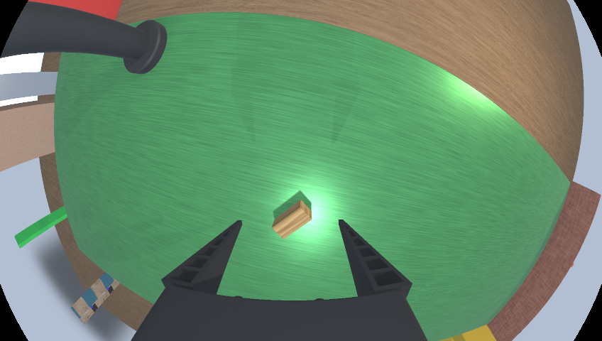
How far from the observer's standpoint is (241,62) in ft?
0.726

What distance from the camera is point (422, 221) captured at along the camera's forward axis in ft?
0.894

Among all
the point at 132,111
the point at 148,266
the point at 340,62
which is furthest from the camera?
the point at 148,266

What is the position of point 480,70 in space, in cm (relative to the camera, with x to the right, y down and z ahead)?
(124.9, -69.5, 86.8)

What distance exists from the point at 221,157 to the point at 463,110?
14.19 inches

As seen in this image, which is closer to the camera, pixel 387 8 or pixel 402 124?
pixel 402 124

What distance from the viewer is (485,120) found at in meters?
0.222

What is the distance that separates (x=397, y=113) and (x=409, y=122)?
0.072 feet

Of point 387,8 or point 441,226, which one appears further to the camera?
point 387,8

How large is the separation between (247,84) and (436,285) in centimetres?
51.9

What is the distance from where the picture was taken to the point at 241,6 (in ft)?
2.806

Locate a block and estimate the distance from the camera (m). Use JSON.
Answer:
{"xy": [292, 219], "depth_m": 0.250}

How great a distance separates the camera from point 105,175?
0.276 m

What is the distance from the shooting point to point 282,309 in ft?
0.203

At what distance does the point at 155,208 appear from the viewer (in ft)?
0.938

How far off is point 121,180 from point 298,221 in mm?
348

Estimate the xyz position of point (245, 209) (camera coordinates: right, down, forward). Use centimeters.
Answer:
(-7.9, 5.7, 27.6)

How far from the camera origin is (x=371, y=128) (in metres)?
0.239
